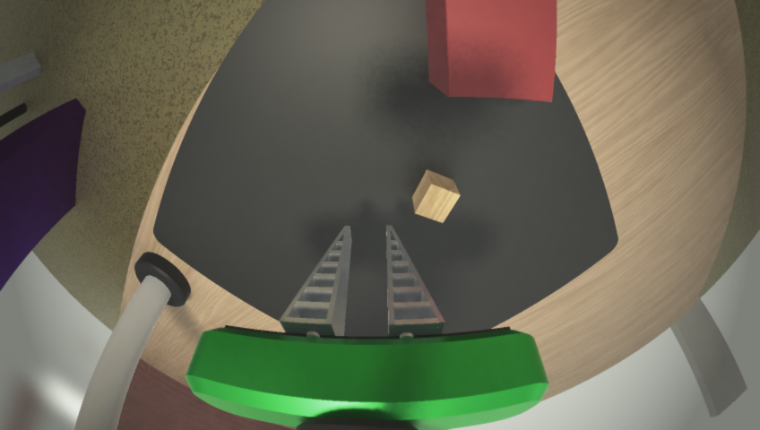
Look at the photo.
The left/right displacement of the block at x=435, y=196 relative to the tool tip is 1.8 inches to the right.
The left/right displacement of the cube at x=493, y=47 relative to the tool tip is 2.3 inches to the right.
The left/right displacement of the spot at pixel x=263, y=14 relative to the tool tip is 2.7 inches to the left.
The left/right displacement of the spot at pixel x=241, y=233 relative to the tool tip is 5.0 inches to the left.
The left/right displacement of the spot at pixel x=290, y=269 relative to the tool tip is 3.3 inches to the left.
